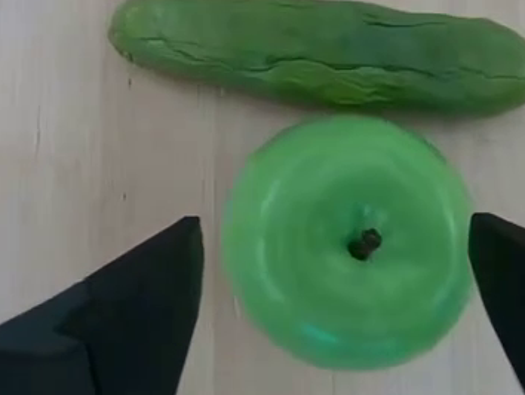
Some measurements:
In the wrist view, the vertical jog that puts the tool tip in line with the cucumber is 3cm up.
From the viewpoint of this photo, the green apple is 13cm away.
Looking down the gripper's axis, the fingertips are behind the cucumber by 7cm.
